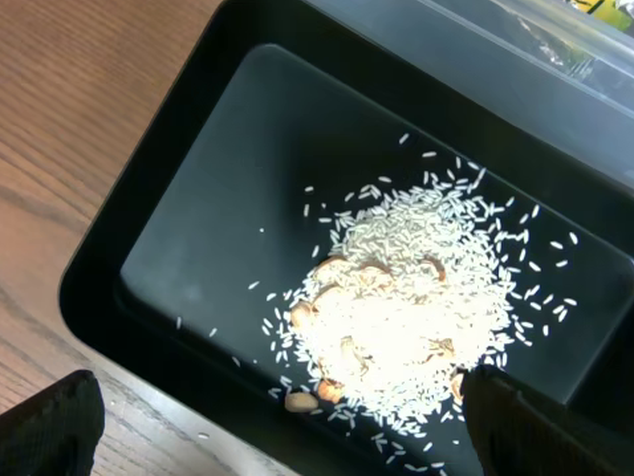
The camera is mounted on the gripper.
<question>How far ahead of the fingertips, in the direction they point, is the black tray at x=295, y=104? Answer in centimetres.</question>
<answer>16.8</answer>
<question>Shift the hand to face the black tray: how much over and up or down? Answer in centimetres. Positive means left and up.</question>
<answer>[-0.9, 3.5]</answer>
